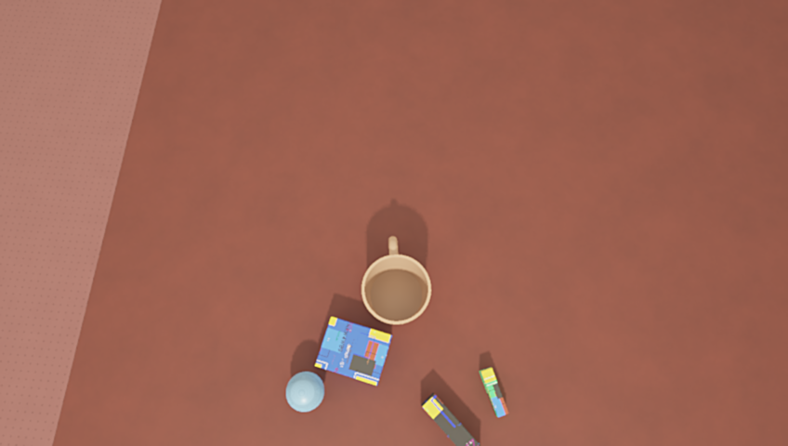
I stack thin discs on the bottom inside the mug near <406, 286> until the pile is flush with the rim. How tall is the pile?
6 centimeters

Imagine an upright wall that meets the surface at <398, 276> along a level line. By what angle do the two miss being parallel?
90°

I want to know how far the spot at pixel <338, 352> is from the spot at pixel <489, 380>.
18 centimeters

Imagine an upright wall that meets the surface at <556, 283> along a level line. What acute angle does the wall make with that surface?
90°

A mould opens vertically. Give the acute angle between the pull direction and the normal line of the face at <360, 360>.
0°

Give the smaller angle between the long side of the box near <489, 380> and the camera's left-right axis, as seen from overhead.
71°

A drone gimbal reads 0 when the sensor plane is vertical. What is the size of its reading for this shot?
74°

